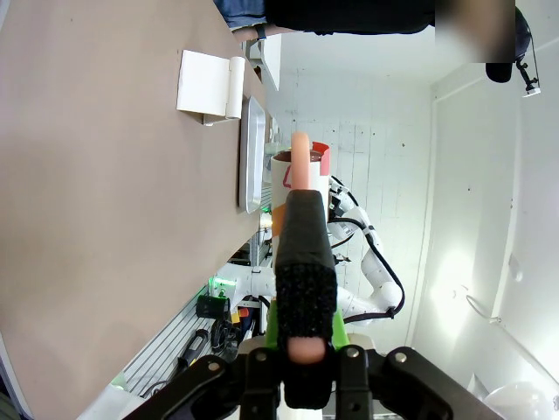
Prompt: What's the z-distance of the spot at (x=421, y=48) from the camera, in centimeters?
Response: 280.8

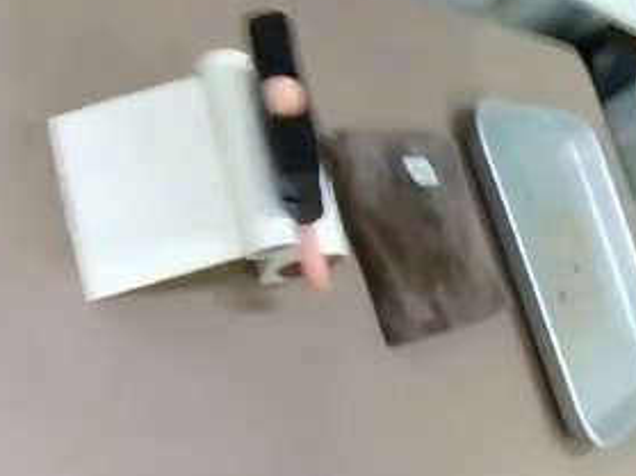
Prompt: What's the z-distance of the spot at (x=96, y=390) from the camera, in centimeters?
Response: 40.6

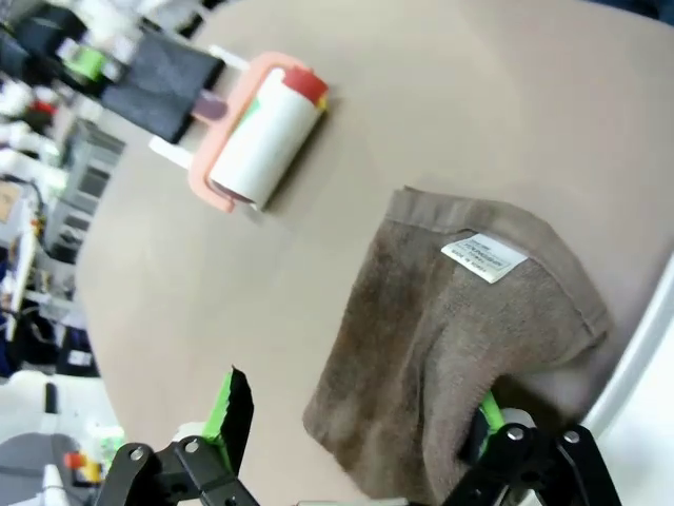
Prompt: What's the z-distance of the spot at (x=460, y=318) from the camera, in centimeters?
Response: 15.5

